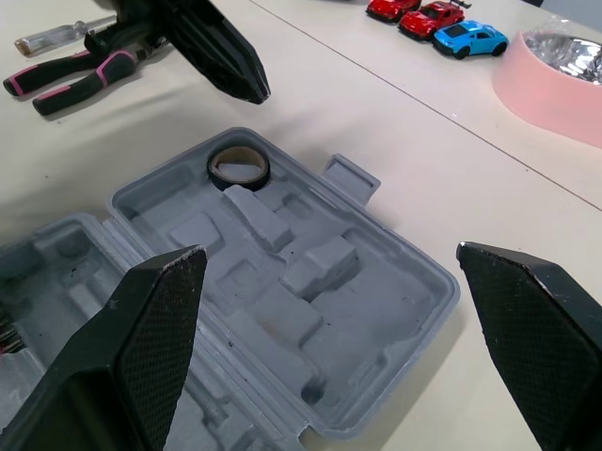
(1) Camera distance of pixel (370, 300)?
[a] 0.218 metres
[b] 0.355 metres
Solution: a
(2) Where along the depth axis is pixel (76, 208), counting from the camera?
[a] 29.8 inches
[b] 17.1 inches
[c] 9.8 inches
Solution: c
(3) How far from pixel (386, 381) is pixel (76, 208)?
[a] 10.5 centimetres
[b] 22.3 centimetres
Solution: b
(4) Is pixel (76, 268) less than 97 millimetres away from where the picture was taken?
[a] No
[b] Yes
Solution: a
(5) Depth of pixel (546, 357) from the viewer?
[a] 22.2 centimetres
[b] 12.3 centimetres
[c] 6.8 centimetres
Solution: c
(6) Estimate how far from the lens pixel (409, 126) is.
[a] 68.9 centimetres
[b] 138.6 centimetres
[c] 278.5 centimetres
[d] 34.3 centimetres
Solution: d
